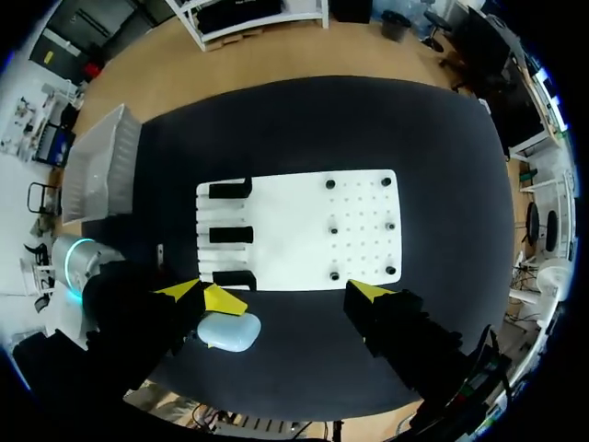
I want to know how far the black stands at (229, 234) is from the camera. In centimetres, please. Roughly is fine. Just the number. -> 25
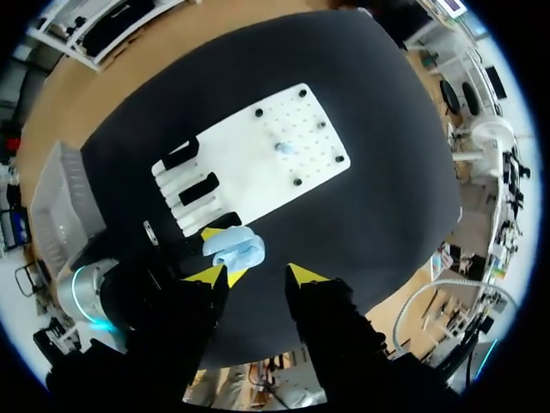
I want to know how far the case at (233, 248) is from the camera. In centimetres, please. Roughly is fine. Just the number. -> 16
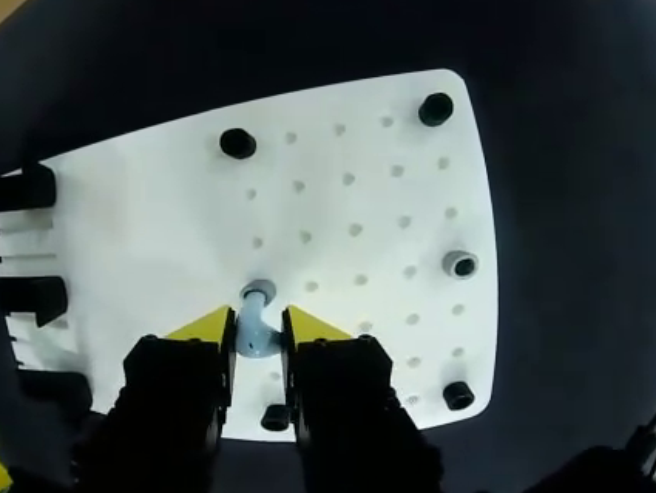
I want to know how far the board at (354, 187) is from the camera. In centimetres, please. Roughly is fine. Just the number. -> 13
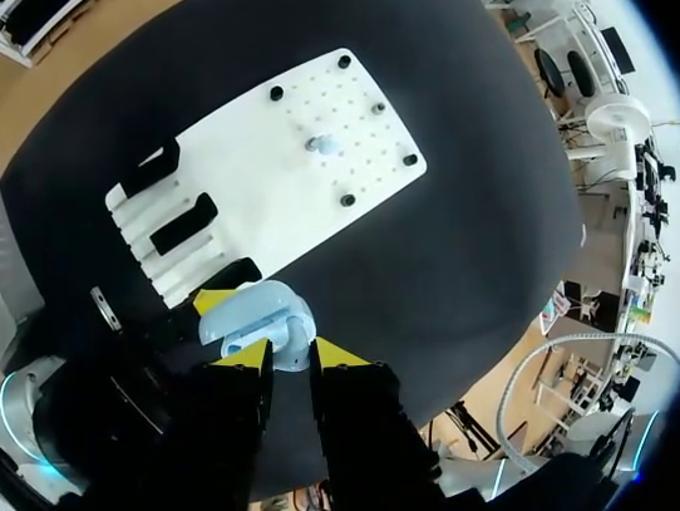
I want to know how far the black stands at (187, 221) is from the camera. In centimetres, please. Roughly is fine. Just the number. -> 19
